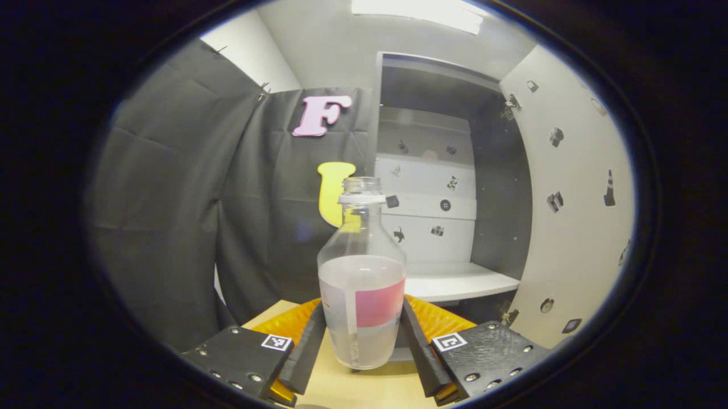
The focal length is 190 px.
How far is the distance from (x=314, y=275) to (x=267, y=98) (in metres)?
1.175

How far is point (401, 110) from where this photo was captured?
593 millimetres

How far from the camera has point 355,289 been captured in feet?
0.302

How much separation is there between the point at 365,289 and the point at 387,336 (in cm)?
6.2

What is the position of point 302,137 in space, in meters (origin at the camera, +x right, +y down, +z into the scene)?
(-0.297, -0.389, 0.796)

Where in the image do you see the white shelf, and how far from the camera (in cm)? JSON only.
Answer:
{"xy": [455, 282], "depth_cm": 33.0}

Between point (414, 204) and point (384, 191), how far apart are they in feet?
0.334

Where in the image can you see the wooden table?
[352, 392]

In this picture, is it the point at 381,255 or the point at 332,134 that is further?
the point at 332,134

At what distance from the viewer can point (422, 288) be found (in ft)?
1.003

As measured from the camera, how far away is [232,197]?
27.38 inches

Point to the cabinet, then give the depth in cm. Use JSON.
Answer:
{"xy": [443, 171], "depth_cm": 55.0}

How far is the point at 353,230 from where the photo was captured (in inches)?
4.17

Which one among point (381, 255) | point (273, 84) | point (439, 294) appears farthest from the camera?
point (273, 84)

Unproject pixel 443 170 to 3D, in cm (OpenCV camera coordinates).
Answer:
(26.6, -13.7, 55.1)

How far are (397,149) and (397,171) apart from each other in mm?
92

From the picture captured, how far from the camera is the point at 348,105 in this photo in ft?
2.735

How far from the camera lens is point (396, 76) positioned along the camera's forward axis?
0.377 m

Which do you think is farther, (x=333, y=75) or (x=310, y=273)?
(x=333, y=75)

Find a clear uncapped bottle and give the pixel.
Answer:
[364,267]

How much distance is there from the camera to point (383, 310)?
3.76 inches
